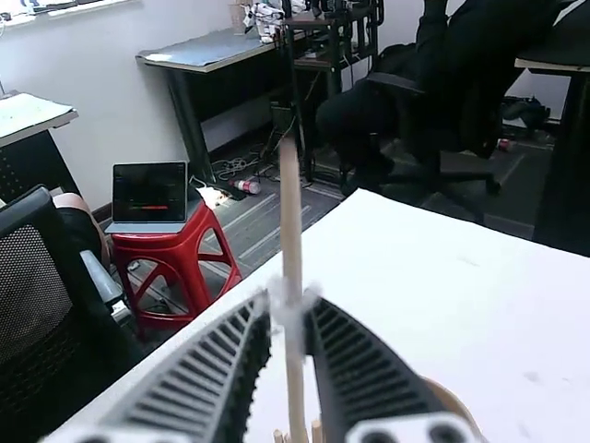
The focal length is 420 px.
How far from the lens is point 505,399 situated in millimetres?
403

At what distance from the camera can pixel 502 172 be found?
84.58 inches

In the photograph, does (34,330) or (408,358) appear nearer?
(408,358)

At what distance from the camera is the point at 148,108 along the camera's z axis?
220.9cm

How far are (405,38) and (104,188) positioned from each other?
1814mm

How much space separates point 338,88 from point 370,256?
1617 mm

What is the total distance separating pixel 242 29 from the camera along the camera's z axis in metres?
2.182

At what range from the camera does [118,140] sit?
84.70 inches

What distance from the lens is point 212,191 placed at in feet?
7.890

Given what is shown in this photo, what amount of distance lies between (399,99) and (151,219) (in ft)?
3.358

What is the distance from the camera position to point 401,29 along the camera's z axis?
2.296m

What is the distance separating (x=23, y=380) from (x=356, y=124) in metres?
1.459

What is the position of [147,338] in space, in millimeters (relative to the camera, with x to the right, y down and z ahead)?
(-527, 411, 1488)

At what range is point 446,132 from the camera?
5.436 ft

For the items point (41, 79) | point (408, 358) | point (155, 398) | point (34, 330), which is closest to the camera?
point (155, 398)

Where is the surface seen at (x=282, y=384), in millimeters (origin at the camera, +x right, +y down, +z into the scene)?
(-14, 174, 449)

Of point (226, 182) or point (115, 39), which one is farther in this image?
point (226, 182)

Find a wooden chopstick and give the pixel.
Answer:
(289,211)
